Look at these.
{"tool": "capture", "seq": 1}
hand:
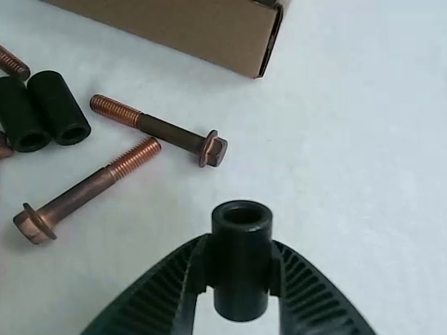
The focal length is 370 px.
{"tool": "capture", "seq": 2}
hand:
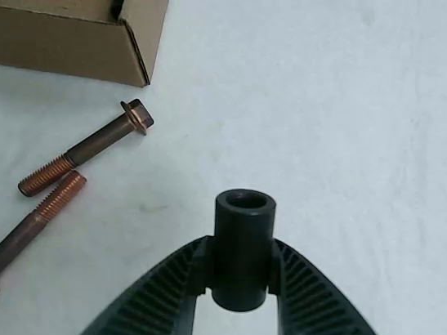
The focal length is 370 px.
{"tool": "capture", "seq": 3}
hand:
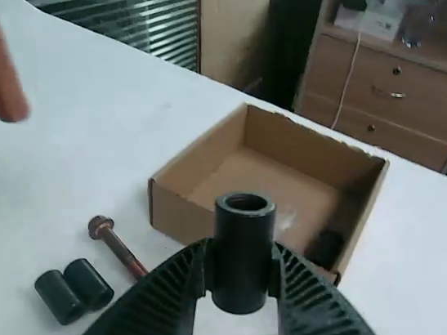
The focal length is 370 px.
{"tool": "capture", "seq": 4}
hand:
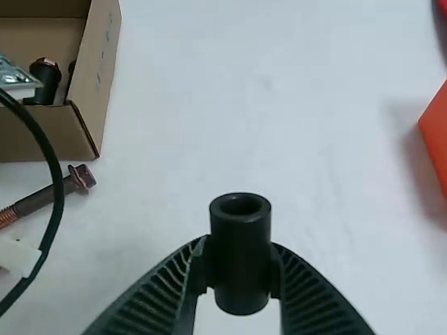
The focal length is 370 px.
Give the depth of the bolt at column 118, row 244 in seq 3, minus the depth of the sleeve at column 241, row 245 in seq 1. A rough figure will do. 0.16 m
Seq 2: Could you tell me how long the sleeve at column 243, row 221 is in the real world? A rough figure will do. Approx. 0.04 m
